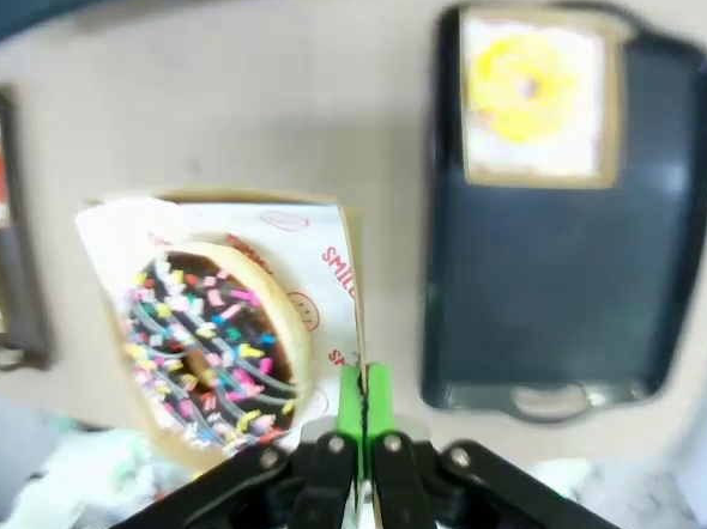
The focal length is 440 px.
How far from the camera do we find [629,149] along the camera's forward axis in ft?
1.094

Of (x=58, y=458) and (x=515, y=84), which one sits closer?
(x=515, y=84)

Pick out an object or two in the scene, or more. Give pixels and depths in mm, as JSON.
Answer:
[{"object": "black plastic tray", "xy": [549, 275], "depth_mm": 382}]

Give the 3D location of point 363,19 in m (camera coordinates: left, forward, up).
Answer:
(-0.008, 0.324, 0.204)

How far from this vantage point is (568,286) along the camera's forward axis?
0.382m

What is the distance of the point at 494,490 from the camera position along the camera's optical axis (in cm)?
8.2

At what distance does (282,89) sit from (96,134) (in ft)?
0.697

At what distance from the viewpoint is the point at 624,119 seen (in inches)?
12.73

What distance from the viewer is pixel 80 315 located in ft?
1.540

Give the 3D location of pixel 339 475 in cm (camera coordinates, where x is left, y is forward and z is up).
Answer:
(0.3, 9.2, -4.8)

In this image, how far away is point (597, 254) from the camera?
0.369 metres

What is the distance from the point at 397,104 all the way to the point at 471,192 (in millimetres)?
99

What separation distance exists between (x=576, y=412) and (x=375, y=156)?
333mm

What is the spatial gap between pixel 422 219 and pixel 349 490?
30.6 cm

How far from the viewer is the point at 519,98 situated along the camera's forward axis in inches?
11.93

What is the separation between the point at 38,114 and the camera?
389 mm

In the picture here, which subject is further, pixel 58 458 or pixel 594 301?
pixel 58 458

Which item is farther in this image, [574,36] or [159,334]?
[574,36]
